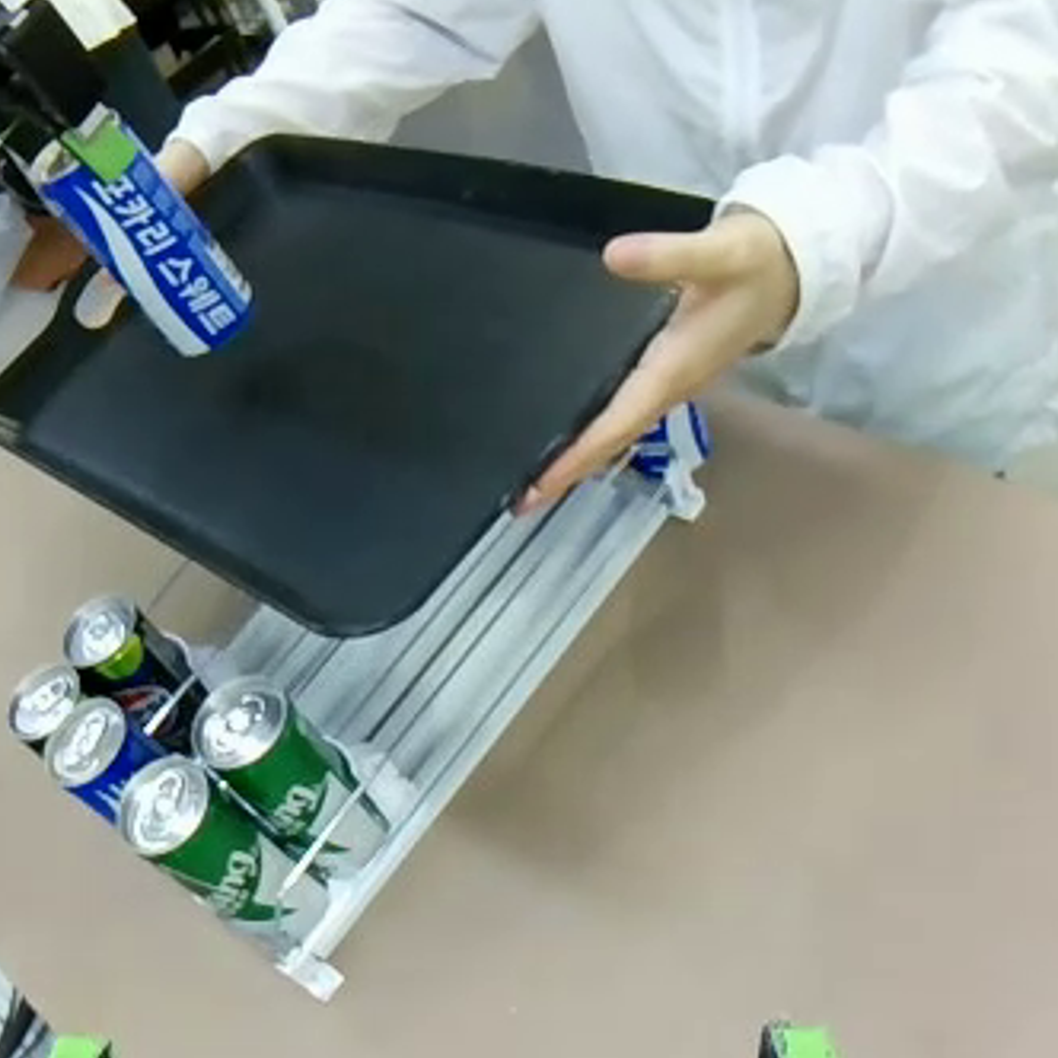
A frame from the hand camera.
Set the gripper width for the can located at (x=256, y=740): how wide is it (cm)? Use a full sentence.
Side to side, the width of the can located at (x=256, y=740) is about 4.8 centimeters.
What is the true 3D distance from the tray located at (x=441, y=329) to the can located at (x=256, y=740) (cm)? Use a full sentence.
The tray located at (x=441, y=329) and the can located at (x=256, y=740) are 23.5 centimeters apart.
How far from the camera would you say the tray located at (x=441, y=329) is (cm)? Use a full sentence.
Measured from the camera, the tray located at (x=441, y=329) is 59.0 centimeters away.
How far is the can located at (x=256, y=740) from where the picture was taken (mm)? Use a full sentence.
Relative to the camera, the can located at (x=256, y=740) sits at a depth of 537 millimeters.
